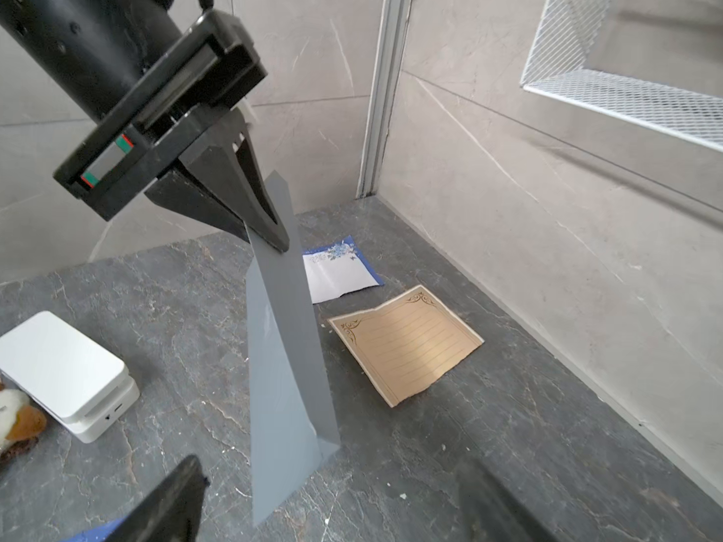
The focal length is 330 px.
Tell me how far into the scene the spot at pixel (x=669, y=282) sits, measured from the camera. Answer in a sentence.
The distance between the lens and the spot at pixel (x=669, y=282) is 39.0 centimetres.
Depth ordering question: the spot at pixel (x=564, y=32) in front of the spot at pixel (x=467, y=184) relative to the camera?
Yes
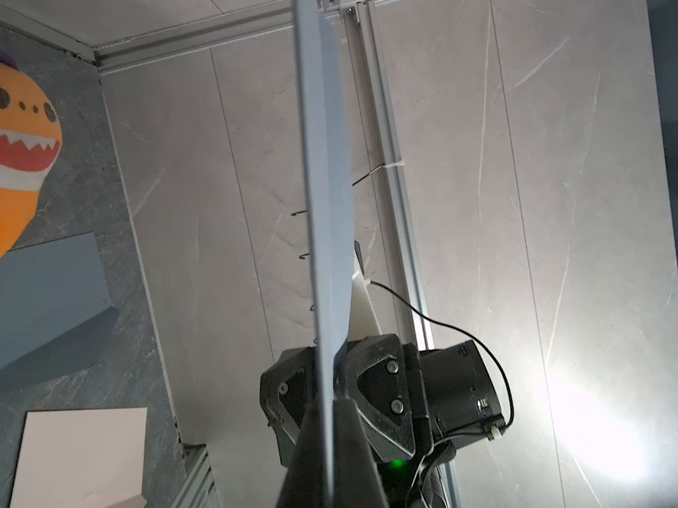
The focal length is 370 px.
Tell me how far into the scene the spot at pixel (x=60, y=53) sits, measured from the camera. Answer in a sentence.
The distance between the lens and the spot at pixel (x=60, y=53) is 52.0 centimetres.
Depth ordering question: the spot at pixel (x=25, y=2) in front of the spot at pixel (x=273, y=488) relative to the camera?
Yes
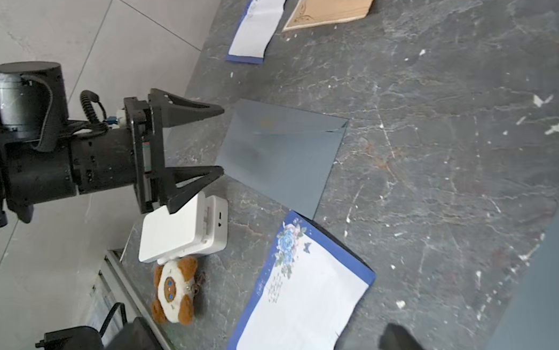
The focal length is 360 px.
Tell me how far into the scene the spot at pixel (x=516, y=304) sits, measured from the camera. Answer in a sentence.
The distance between the lens and the spot at pixel (x=516, y=304) is 25.5 centimetres.
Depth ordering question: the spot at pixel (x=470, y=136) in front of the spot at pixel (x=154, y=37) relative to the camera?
Yes
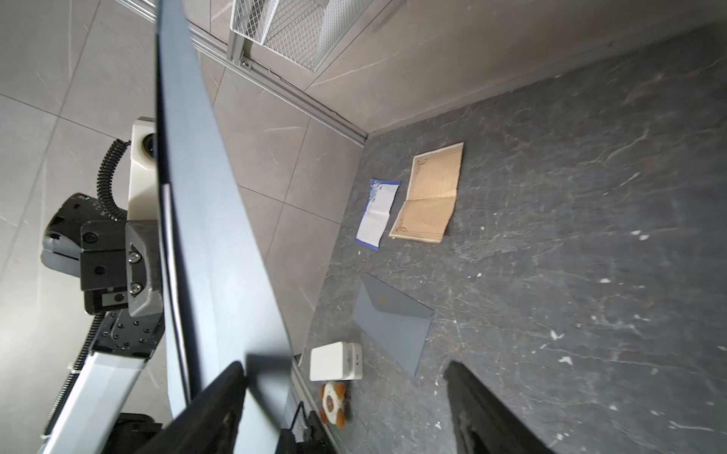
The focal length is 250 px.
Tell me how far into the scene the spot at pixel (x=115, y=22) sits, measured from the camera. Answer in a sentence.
The distance between the lens and the spot at pixel (x=115, y=22) is 55.5 centimetres.
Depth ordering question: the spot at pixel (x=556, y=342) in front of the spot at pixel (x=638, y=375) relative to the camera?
No
